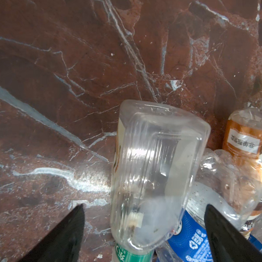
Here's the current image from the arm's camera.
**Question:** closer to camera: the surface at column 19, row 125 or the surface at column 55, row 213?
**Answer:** Closer: the surface at column 19, row 125

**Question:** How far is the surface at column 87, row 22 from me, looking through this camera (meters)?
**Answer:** I'd estimate 0.119 m.

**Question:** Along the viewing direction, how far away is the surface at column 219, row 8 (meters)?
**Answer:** The camera is 0.139 m from the surface at column 219, row 8.

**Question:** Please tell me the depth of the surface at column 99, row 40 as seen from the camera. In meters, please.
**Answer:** Estimated at 0.124 m.

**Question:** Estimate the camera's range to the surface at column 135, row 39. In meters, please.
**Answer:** Its depth is about 0.129 m.

